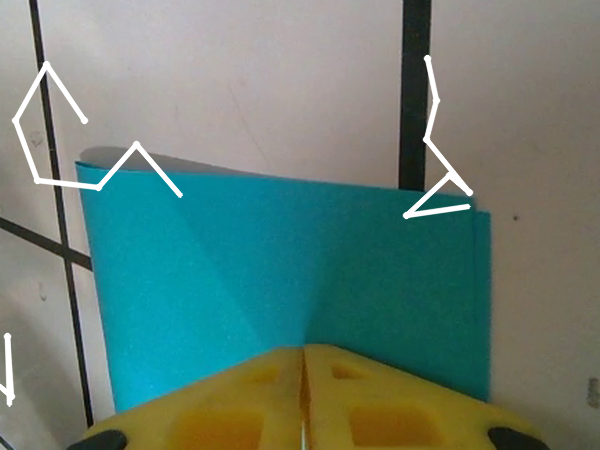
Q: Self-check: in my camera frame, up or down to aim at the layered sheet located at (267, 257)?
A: Up.
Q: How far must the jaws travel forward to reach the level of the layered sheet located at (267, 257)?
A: Around 1.1 centimetres.
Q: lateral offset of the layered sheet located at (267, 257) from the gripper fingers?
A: Left by 0.7 centimetres.
